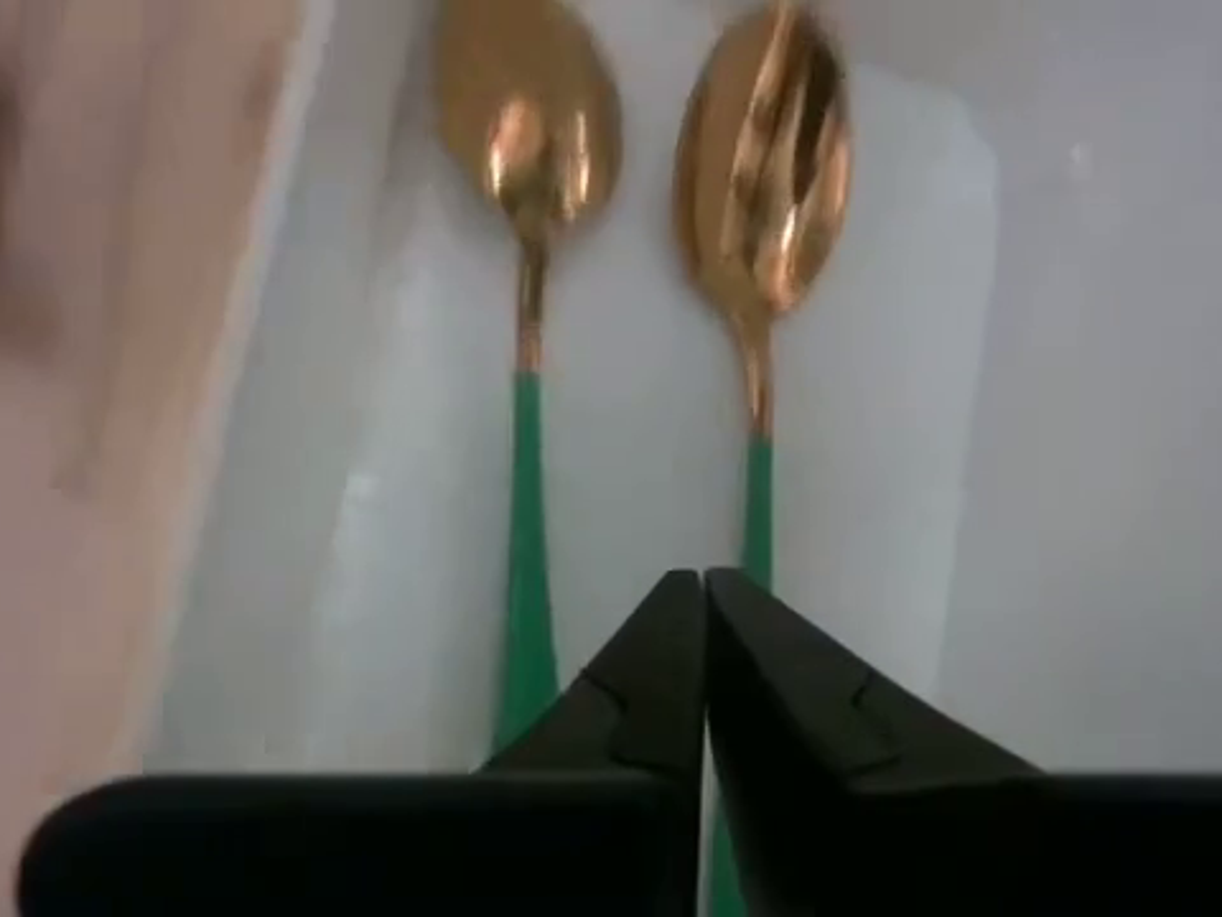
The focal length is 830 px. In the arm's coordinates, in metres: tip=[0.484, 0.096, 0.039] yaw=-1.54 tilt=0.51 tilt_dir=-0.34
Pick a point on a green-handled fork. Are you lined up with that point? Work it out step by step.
Green-handled fork: at (759, 182)
Where the gripper would land: (643, 598)
Offset right in the picture: about 0.017 m
Offset up in the picture: about 0.074 m
Picture right, in the arm's axes = (cos(yaw), sin(yaw)) = (cos(-1.54), sin(-1.54)) = (0.031, -1.000)
Picture up, in the arm's axes = (-sin(yaw), cos(yaw)) = (1.000, 0.031)
Move = offset right * picture right + offset up * picture up = 0.017 * (0.031, -1.000) + 0.074 * (1.000, 0.031) = (0.075, -0.015) m
New position = tip + move = (0.484, 0.096) + (0.075, -0.015) = (0.559, 0.081) m
Distance to move = sqrt(0.075^2 + (-0.015)^2) = 0.076 m
Lined up (within 0.02 m)? 0.076 >= 0.02, so no
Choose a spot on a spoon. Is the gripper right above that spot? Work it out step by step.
Spoon: at (533, 154)
Where the gripper would land: (643, 598)
Offset right in the picture: about -0.023 m
Offset up in the picture: about 0.075 m
Picture right, in the arm's axes = (cos(yaw), sin(yaw)) = (cos(-1.54), sin(-1.54)) = (0.031, -1.000)
Picture up, in the arm's axes = (-sin(yaw), cos(yaw)) = (1.000, 0.031)
Move = offset right * picture right + offset up * picture up = -0.023 * (0.031, -1.000) + 0.075 * (1.000, 0.031) = (0.074, 0.025) m
New position = tip + move = (0.484, 0.096) + (0.074, 0.025) = (0.558, 0.121) m
Distance to move = sqrt(0.074^2 + 0.025^2) = 0.078 m
Lined up (within 0.02 m)? 0.078 >= 0.02, so no
